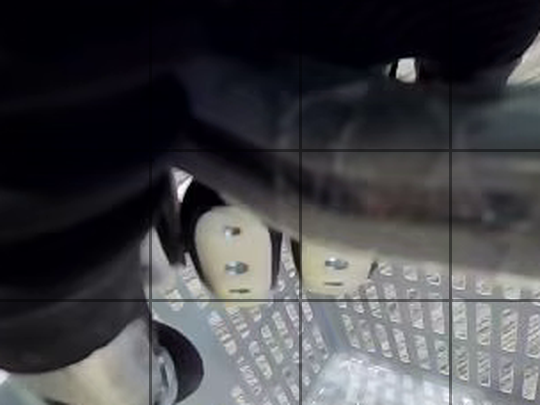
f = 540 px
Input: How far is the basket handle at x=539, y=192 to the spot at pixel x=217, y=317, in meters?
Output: 0.240
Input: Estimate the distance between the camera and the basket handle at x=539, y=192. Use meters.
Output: 0.054
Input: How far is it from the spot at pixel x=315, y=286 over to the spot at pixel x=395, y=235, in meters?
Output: 0.046
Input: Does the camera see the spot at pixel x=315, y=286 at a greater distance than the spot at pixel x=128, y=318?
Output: yes
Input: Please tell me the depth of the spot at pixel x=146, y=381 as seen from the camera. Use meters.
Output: 0.094
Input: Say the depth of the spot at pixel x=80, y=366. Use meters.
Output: 0.080
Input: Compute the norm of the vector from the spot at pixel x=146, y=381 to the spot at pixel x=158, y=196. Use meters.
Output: 0.040
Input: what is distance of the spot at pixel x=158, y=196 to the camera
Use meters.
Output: 0.073
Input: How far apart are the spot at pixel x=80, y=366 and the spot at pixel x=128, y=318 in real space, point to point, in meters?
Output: 0.011
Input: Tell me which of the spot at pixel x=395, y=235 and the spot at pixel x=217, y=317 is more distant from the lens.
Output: spot at pixel x=217, y=317
